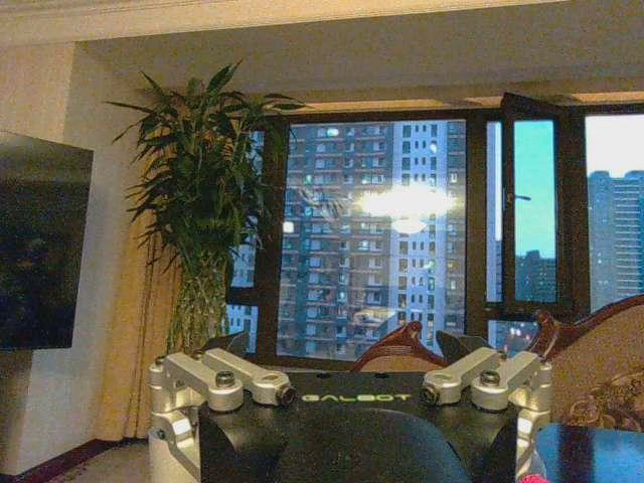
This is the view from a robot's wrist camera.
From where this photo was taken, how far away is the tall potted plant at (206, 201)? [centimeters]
179 cm
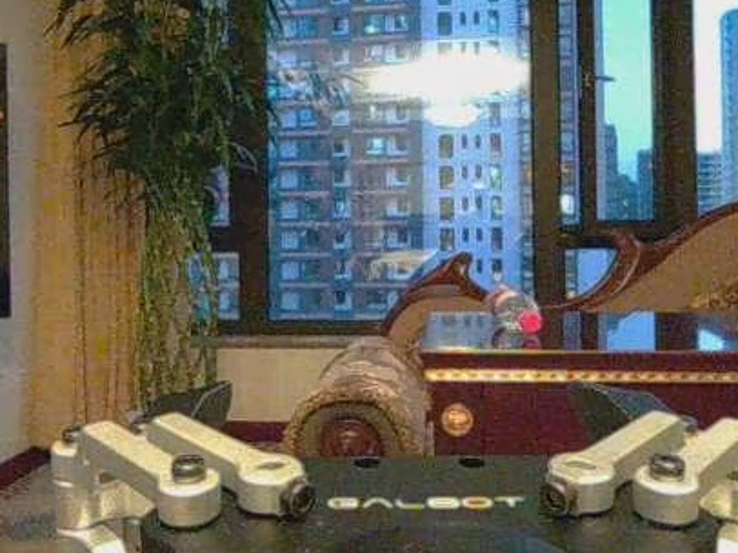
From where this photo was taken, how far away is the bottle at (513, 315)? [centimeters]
115 cm
